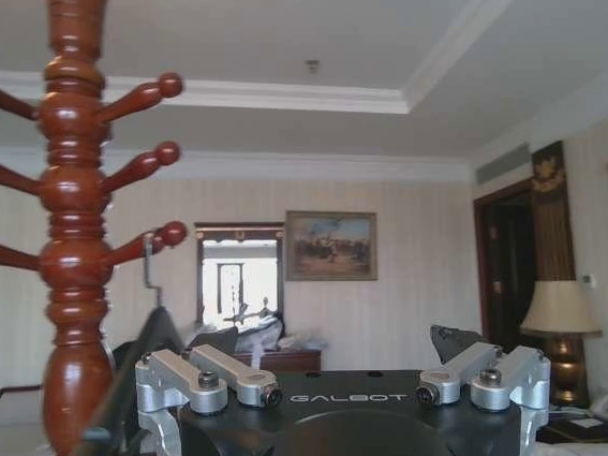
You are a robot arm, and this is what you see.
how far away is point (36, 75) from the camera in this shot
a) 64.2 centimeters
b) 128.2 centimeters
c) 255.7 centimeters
c
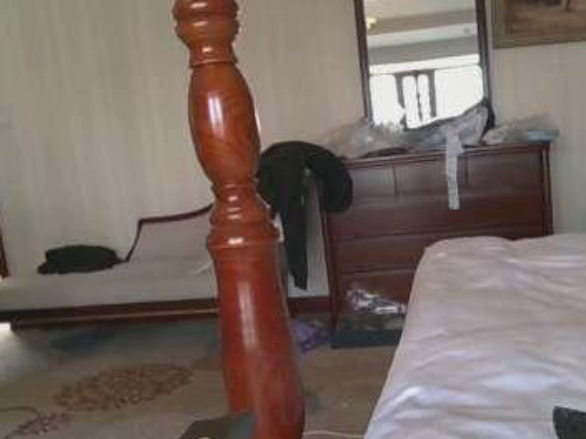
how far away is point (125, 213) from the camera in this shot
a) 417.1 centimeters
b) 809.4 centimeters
a
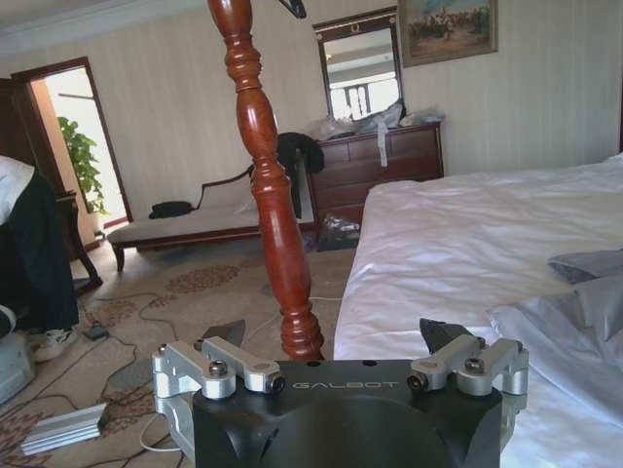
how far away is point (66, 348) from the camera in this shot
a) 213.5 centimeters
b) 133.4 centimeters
a
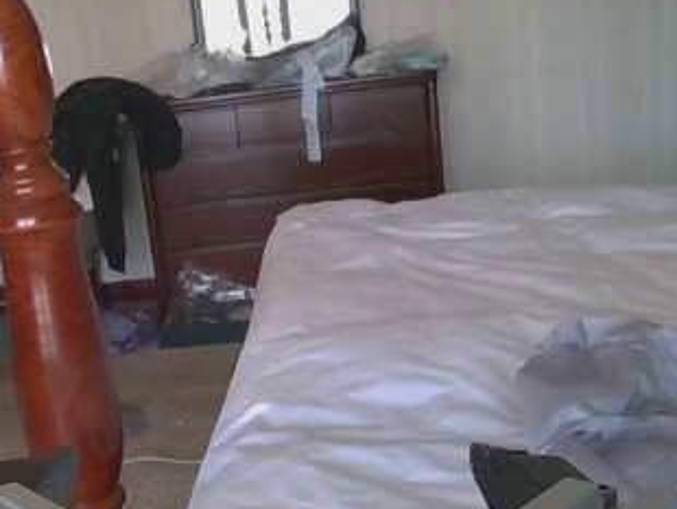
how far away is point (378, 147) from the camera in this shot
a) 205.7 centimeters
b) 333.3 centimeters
b
